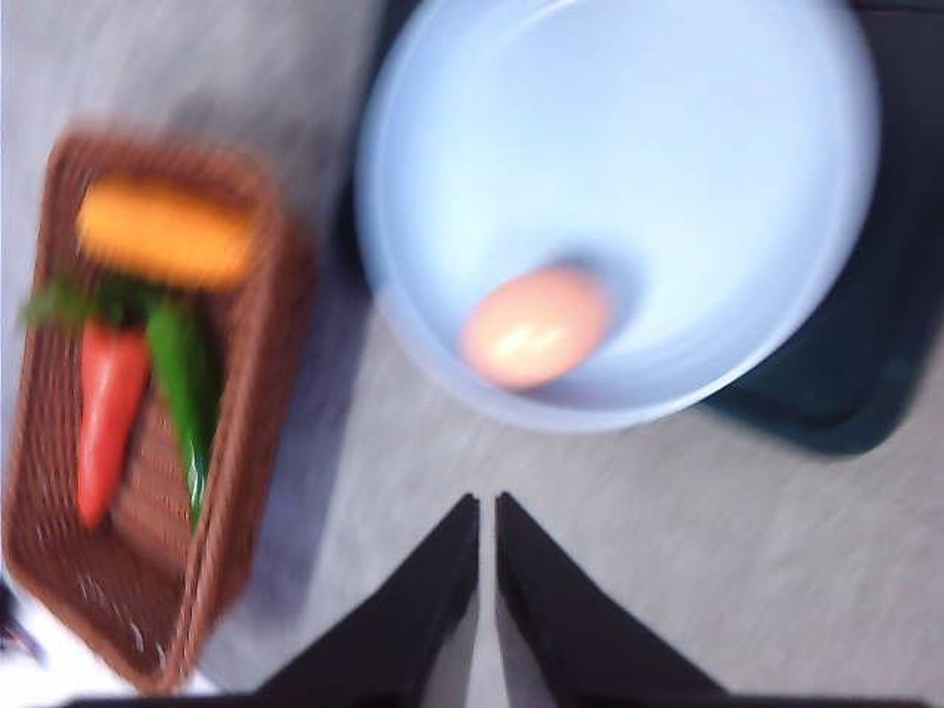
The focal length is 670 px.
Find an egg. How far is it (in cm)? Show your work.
Pixel: (536, 328)
Opposite edges: (465, 358), (607, 295)
Span in the image = √((607 - 465)² + (358 - 295)²) = 155 px
True span ≈ 6.0 cm
Depth = focal length · true span / span in the image = 670 · 6.0 / 155 = 25.9 cm
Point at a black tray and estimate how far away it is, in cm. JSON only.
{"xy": [834, 391], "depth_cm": 23.2}
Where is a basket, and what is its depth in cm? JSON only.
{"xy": [139, 586], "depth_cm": 41.9}
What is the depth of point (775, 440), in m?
0.241
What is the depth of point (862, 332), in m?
0.227
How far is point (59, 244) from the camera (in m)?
0.392
